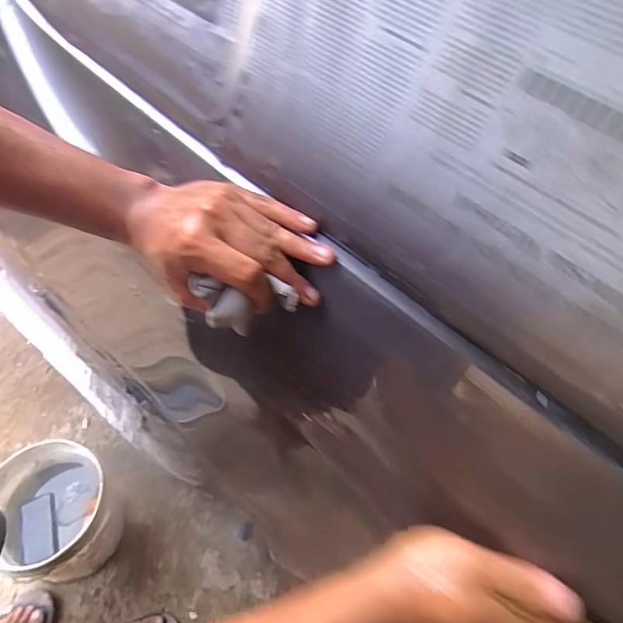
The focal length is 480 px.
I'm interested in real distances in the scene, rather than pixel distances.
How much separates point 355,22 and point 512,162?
0.13 meters

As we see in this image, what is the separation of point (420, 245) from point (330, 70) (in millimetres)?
132

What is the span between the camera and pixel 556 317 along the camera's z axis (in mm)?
279

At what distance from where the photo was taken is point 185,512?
1249 millimetres

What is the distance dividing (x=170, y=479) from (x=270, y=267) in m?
1.09

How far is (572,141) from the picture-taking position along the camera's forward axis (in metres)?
0.24

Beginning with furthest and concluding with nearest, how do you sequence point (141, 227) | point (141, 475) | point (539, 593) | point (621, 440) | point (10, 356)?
point (10, 356), point (141, 475), point (141, 227), point (539, 593), point (621, 440)

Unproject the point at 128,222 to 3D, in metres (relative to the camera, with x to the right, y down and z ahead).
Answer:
(-0.146, -0.072, 0.378)

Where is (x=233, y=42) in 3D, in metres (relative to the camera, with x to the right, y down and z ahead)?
(-0.060, -0.207, 0.346)

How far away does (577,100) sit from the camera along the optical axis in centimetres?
23.3

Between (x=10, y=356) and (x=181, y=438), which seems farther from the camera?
(x=10, y=356)

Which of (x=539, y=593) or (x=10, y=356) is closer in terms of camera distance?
(x=539, y=593)

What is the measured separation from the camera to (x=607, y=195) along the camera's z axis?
0.799ft

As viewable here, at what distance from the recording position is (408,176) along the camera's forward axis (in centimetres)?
30.3

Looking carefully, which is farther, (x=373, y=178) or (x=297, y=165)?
(x=297, y=165)

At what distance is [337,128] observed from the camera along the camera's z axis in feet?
1.04

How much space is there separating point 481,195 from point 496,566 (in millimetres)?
246

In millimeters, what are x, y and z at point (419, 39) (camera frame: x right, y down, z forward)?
(64, -161, 267)

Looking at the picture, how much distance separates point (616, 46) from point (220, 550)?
1.29 m

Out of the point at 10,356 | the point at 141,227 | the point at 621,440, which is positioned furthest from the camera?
the point at 10,356

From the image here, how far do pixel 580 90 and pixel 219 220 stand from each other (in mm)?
233

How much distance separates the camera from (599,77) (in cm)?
22.5

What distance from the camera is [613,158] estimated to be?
0.770 feet
